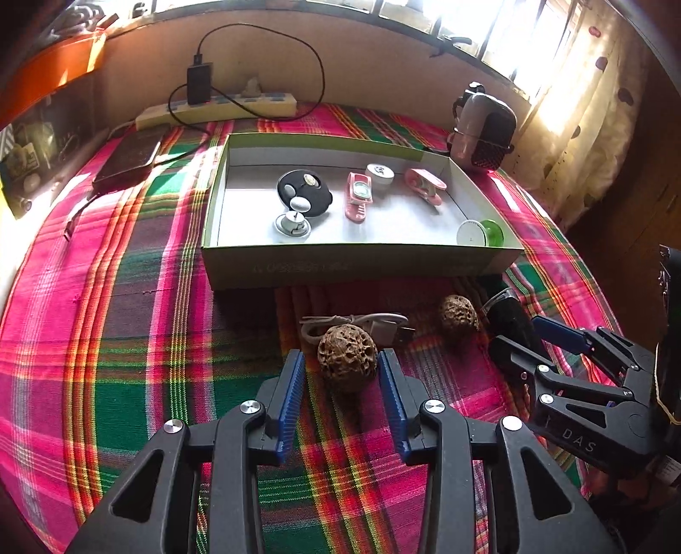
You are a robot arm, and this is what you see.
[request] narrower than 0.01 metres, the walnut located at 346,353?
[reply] no
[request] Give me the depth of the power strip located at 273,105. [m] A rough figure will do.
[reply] 0.31 metres
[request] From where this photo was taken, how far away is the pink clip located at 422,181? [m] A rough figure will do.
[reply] 0.24 metres
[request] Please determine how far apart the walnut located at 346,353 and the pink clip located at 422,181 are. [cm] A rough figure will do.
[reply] 20 centimetres
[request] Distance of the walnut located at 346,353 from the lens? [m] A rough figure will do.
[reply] 0.11 metres
